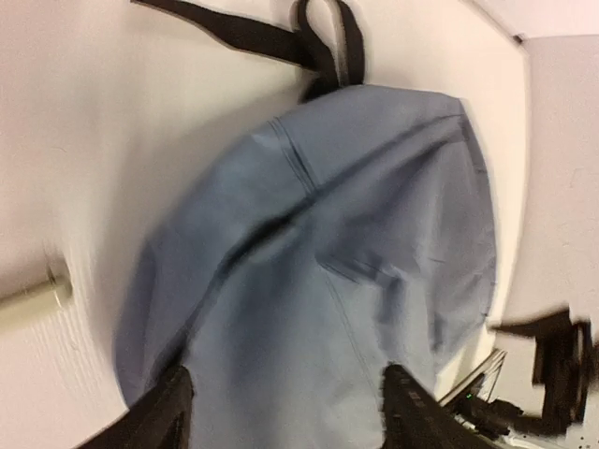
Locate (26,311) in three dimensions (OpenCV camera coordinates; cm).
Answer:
(-15.8, 5.6, 13.8)

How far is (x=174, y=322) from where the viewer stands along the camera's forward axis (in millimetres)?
168

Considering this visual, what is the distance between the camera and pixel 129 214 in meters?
0.189

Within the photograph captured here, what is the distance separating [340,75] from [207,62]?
0.364 ft

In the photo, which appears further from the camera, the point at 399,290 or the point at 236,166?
the point at 399,290

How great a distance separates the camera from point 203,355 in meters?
0.178

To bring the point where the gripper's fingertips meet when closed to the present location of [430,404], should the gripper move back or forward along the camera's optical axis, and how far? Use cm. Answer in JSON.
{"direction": "back", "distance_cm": 2.7}

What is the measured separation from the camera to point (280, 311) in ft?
0.631

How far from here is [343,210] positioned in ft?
0.676

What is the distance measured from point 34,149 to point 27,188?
2.4 centimetres

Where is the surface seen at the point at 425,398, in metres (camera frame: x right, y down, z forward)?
(0.035, 0.047, 0.069)

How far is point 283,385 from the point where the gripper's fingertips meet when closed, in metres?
0.115

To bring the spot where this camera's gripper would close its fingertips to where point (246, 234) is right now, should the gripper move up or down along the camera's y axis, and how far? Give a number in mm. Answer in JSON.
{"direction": "up", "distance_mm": 43}

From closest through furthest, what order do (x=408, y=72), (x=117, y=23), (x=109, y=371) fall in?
(x=117, y=23) → (x=109, y=371) → (x=408, y=72)

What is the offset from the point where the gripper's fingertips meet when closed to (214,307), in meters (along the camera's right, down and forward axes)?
(-0.046, 0.001, 0.088)

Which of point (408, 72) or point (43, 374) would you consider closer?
point (43, 374)

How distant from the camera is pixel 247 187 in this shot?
7.22 inches

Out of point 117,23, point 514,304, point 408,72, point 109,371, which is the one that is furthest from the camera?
point 514,304

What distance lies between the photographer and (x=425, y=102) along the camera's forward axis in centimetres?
23.2

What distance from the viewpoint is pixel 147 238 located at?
19.7cm

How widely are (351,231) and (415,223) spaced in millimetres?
49

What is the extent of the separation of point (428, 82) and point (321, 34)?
0.154m

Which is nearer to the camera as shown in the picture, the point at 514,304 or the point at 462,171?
the point at 462,171

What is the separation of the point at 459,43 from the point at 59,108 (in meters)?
0.449

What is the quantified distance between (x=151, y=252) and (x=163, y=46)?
0.138 meters

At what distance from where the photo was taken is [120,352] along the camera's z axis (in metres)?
0.193

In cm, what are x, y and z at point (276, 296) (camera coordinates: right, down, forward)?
(-0.9, 4.8, 19.3)
